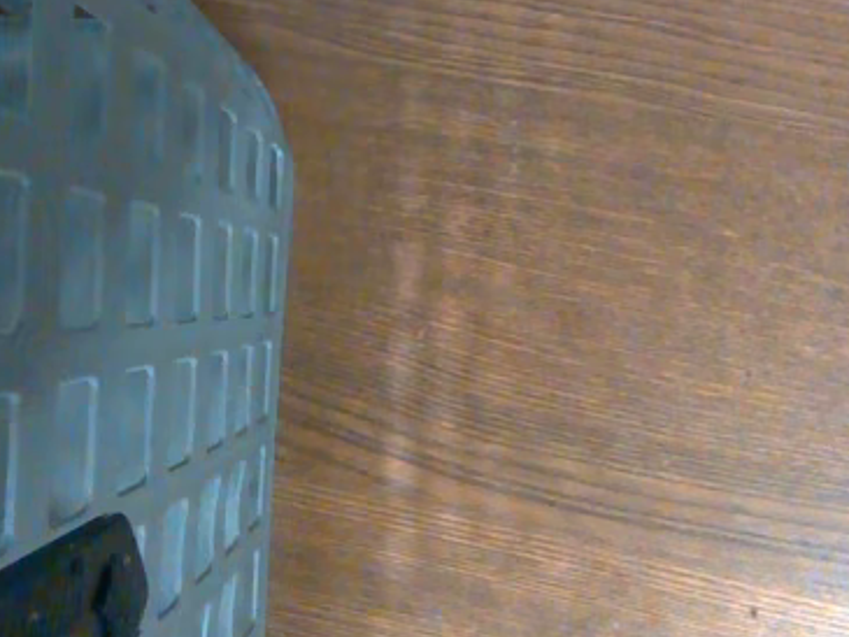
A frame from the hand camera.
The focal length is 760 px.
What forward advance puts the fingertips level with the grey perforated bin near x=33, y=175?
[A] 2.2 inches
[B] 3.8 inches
[A] 2.2 inches
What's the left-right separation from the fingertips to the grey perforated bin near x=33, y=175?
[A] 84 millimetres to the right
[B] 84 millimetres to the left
[B] 84 millimetres to the left
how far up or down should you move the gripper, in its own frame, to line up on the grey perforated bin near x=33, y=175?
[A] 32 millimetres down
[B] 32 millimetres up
[B] 32 millimetres up
